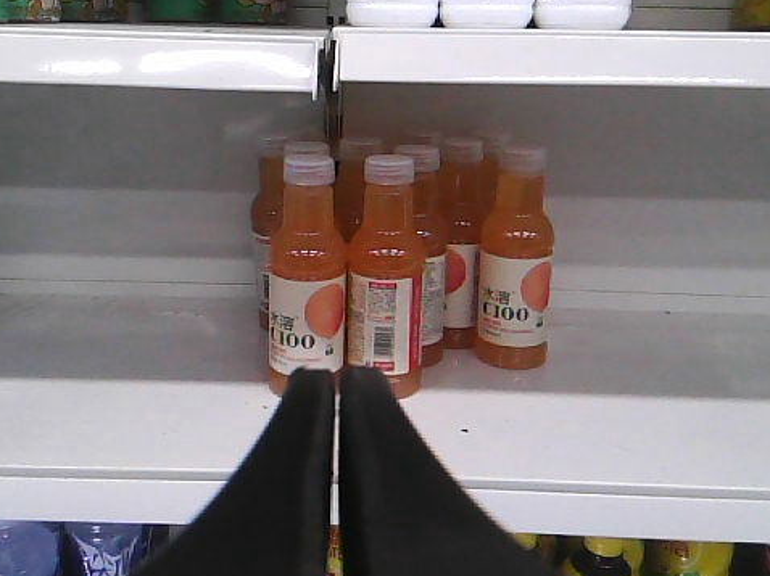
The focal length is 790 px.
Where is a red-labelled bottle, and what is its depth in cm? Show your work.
Pixel: (516, 264)
Endpoints: (509, 367), (522, 147)
Size in pixels = √((522 − 509)² + (367 − 147)²) = 220 px
Actual size ≈ 19.5 cm
Depth = focal length × actual size ÷ size in pixels = 790 × 19.5 ÷ 220 = 70.0 cm
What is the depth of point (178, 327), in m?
0.792
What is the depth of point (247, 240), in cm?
86.0
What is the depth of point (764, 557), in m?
0.741
